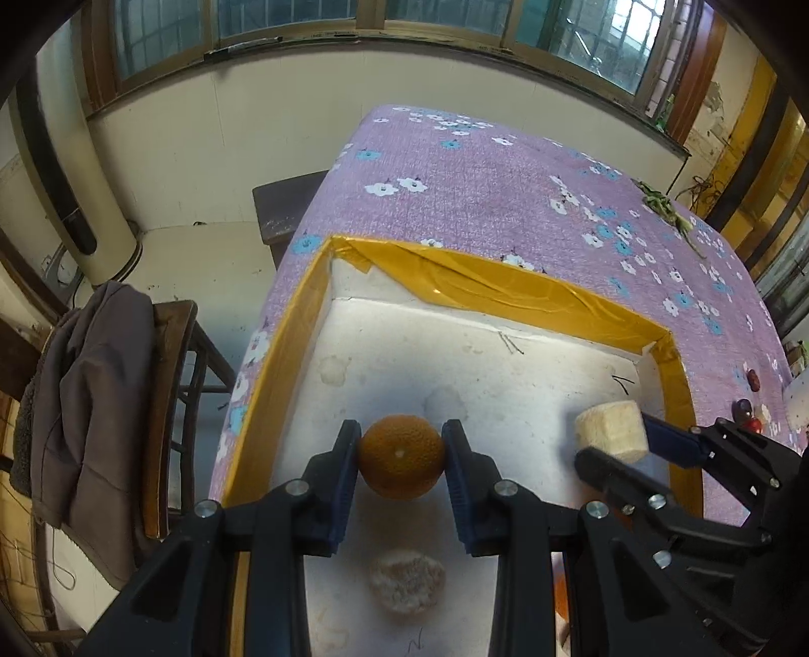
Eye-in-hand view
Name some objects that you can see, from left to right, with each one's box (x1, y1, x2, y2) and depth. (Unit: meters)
1. wooden chair: [0, 301, 235, 539], 0.452 m
2. dark wooden stool: [253, 171, 328, 269], 0.659 m
3. beige round food piece: [370, 549, 445, 615], 0.093 m

